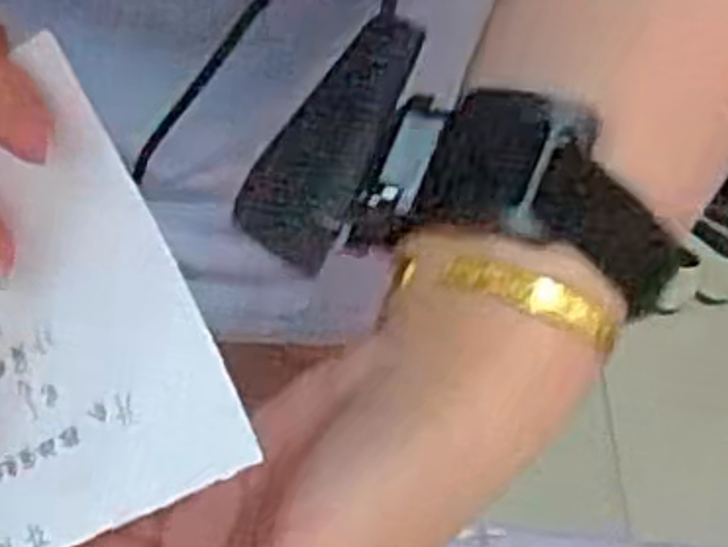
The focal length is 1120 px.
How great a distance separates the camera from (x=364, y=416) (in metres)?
0.27

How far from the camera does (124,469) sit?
244 mm

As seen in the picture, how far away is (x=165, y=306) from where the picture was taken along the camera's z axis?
0.24m

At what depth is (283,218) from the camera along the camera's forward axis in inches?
12.05

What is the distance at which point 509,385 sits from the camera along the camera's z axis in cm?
26.7

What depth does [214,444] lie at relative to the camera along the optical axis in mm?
241

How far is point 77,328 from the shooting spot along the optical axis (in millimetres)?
248

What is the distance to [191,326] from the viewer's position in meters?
0.24

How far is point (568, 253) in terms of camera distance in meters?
0.28
